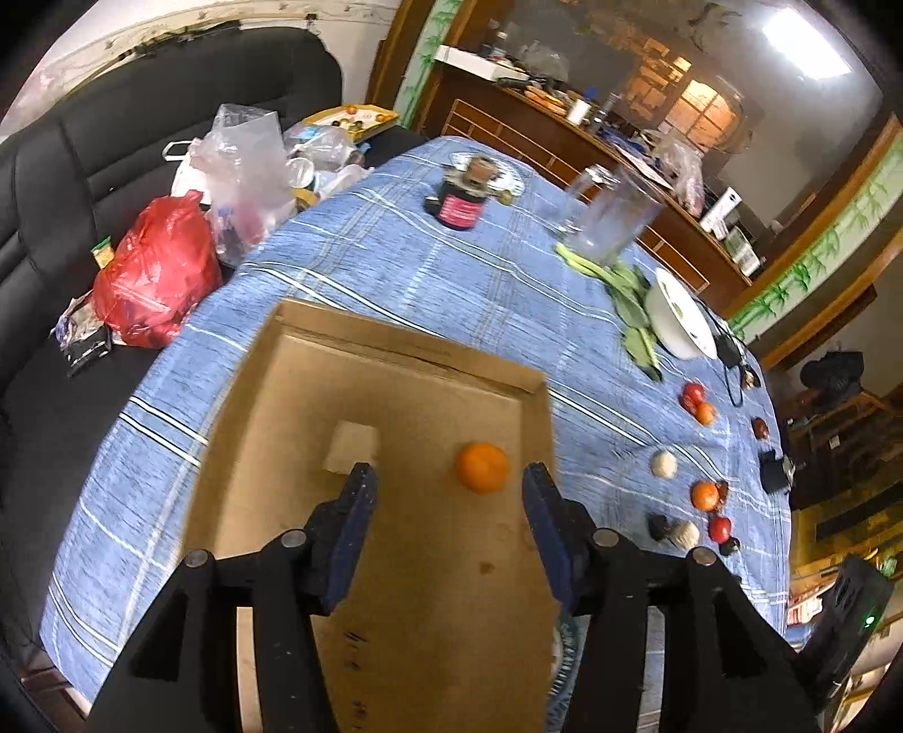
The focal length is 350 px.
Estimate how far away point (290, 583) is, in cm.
6.1
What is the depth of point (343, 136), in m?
0.710
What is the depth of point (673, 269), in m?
0.841
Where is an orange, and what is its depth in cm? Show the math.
Location: (481, 464)
Edges: (455, 468), (508, 468)
Size in pixels = 508 - 455 = 53 px
Actual size ≈ 3.5 cm
Depth = focal length · actual size / size in pixels = 350 · 3.5 / 53 = 23.1 cm
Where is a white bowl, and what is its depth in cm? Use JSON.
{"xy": [682, 329], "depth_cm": 36.5}
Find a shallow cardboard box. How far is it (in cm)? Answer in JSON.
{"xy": [440, 635], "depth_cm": 16.9}
